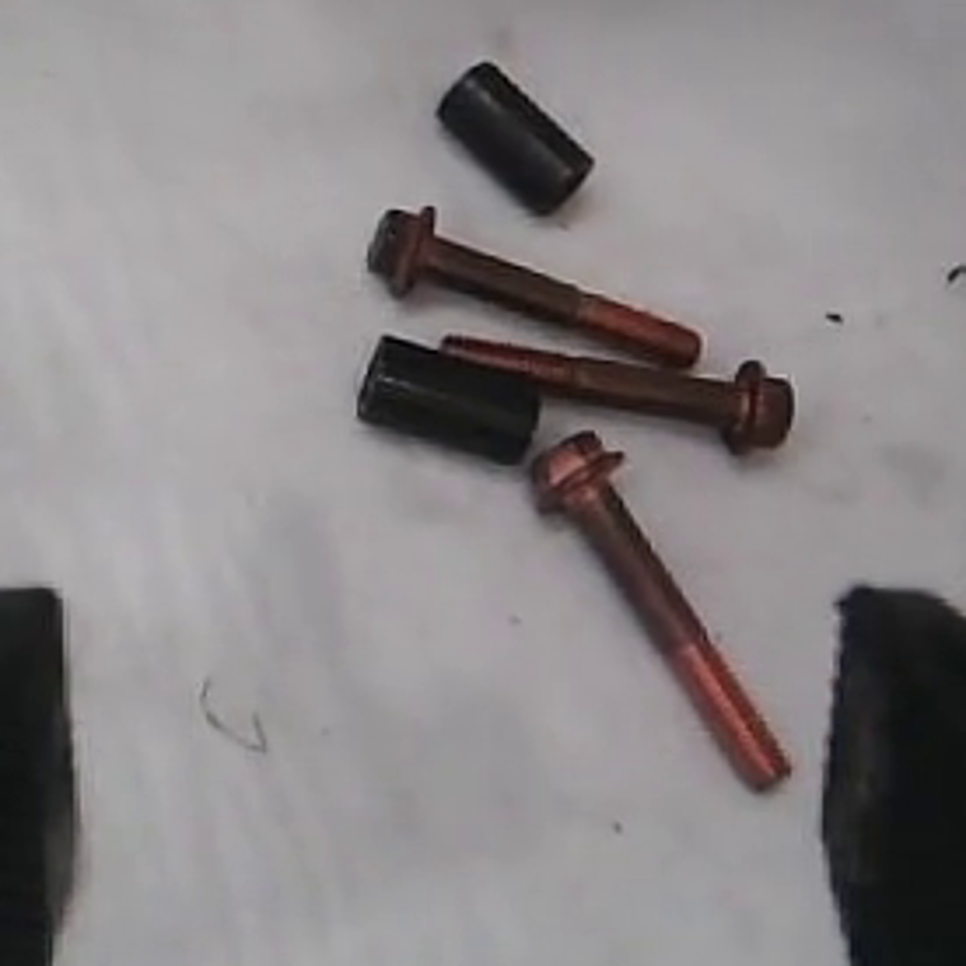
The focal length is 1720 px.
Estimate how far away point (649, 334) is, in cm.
37.0
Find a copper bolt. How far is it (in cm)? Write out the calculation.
Pixel: (568, 477)
Edges: (554, 445), (790, 766)
Span in pixels = √((790 − 554)² + (766 − 445)²) = 398 px
Real span ≈ 7.5 cm
Depth = focal length × real span / span in pixels = 1720 × 7.5 / 398 = 32.4 cm
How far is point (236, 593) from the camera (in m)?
0.323
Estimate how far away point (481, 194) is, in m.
0.389
